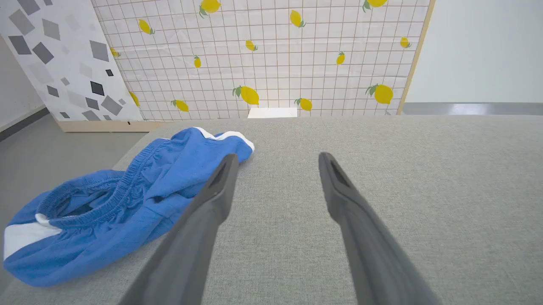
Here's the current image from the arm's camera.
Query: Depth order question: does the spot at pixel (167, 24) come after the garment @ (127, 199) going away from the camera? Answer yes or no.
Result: Yes.
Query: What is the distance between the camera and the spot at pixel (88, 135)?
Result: 115.7 cm.
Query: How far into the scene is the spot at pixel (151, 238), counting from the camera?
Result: 23.1 cm.
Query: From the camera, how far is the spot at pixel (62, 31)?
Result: 83.0 cm.
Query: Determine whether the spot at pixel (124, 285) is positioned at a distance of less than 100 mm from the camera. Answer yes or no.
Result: No.
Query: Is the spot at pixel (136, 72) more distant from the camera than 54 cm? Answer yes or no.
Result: Yes.
